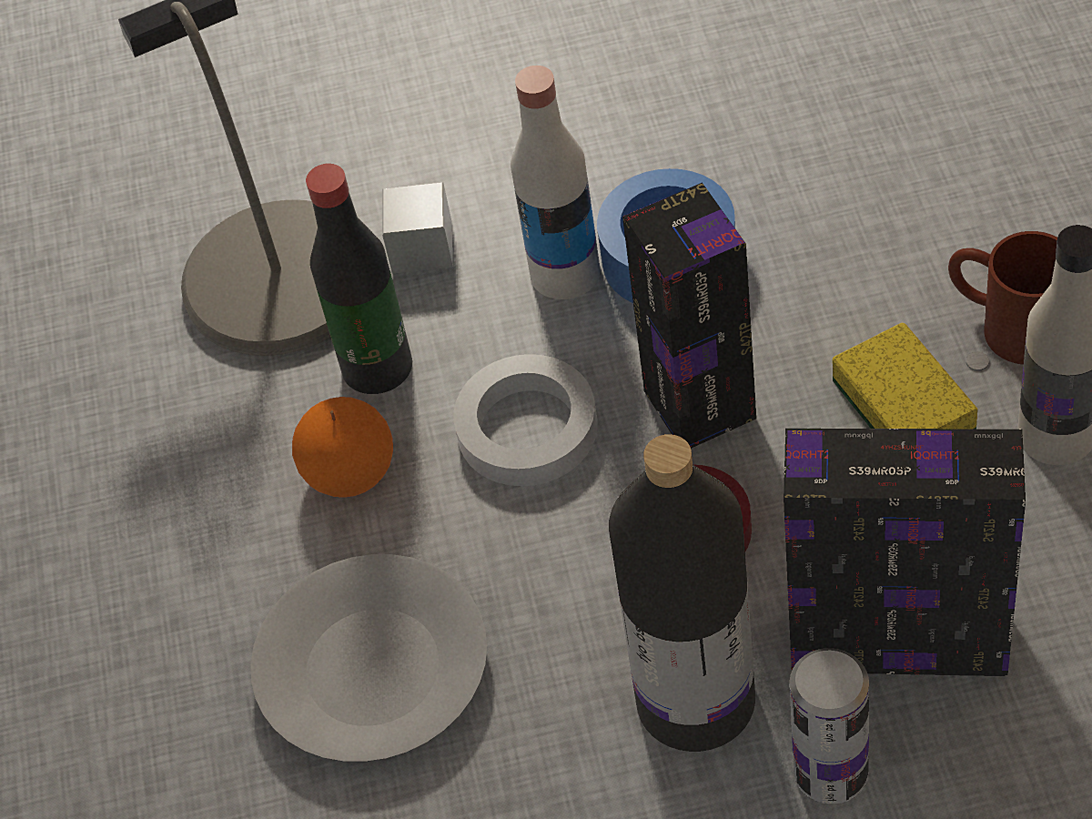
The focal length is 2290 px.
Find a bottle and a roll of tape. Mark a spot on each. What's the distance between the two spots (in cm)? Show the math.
Bottle: pixel (1060, 358), depth ≈ 166.7 cm
Roll of tape: pixel (534, 459), depth ≈ 180.1 cm
Offset in the image plane ≈ 39.1 cm
Depth offset = 180.1 - 166.7 = 13.4 cm
Distance = √(offset in the image plane² + depth offset²) = √(39.1² + 13.4²) = 41.3 cm
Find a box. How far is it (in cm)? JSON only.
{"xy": [692, 314], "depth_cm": 169.1}
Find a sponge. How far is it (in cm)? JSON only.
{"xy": [901, 384], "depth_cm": 179.7}
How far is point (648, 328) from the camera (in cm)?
175.6
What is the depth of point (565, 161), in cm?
180.8
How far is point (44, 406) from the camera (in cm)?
191.8
